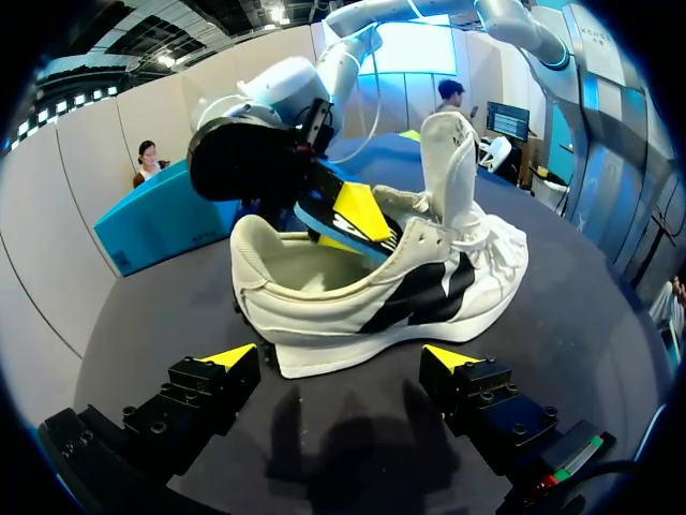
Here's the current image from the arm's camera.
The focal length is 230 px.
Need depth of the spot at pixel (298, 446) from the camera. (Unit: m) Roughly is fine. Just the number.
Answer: 0.12
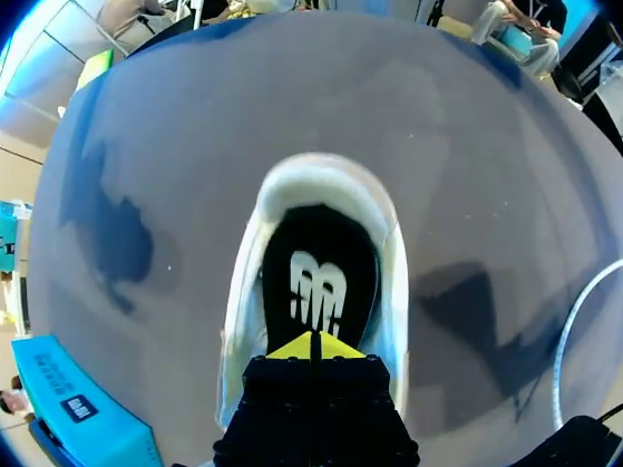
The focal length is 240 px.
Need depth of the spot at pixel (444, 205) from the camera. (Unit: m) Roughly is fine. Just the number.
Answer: 0.18
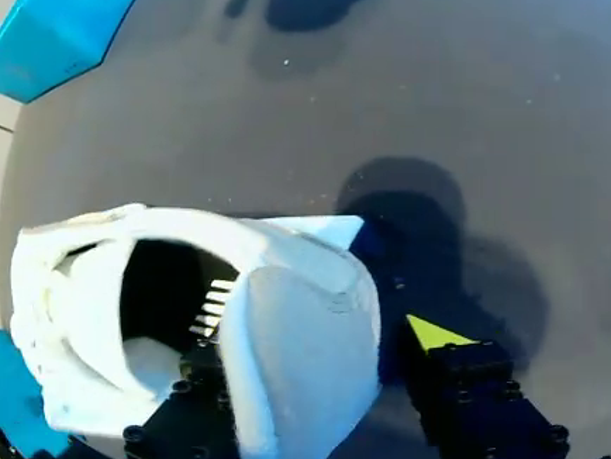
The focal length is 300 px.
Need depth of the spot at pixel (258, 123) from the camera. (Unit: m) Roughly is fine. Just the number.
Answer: 0.18
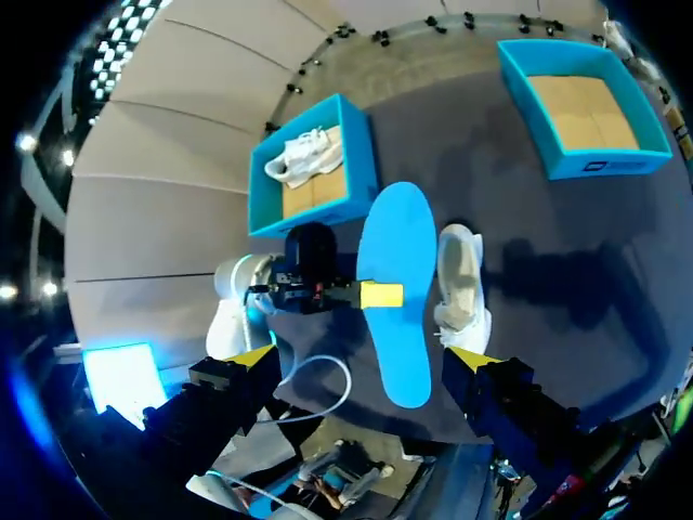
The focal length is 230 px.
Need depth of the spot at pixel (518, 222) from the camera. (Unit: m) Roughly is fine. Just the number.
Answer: 0.39
